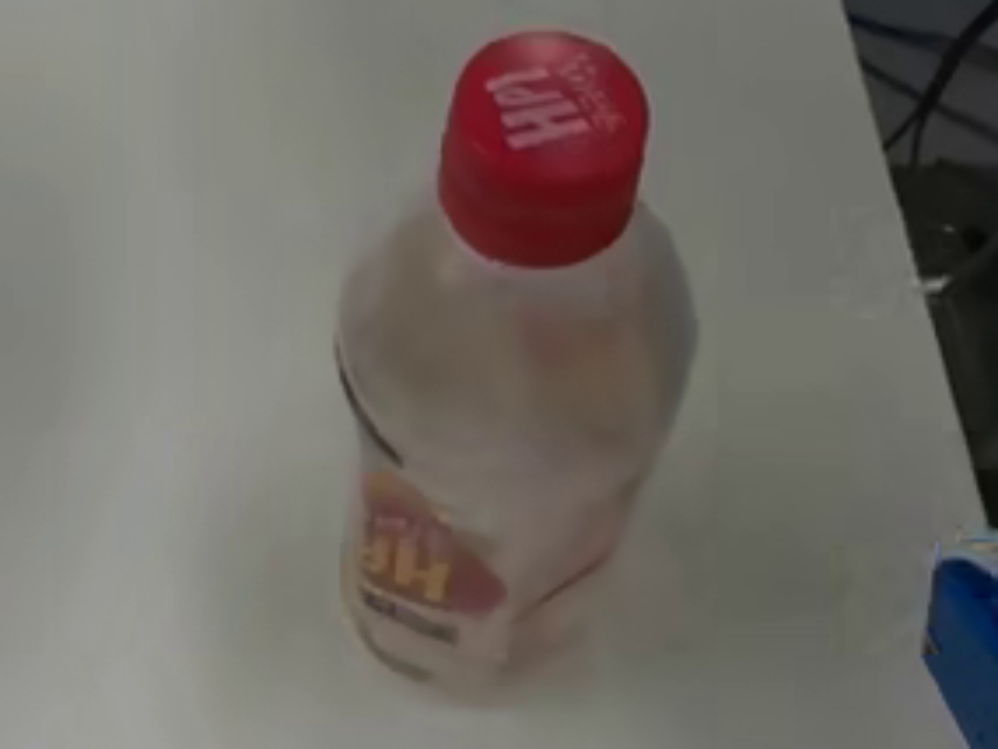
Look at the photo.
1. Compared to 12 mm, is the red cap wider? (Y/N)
Y
